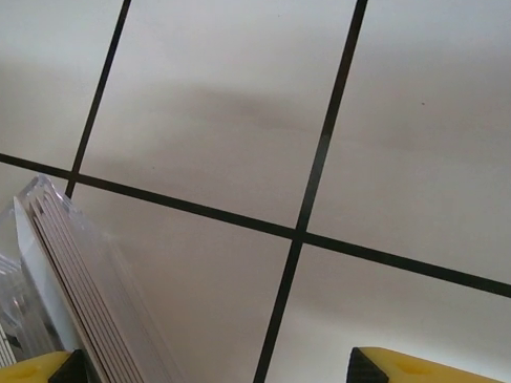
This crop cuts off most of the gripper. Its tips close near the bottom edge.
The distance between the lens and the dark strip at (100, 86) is 18 cm.
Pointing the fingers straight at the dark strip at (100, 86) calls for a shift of 5 cm left and 4 cm up.
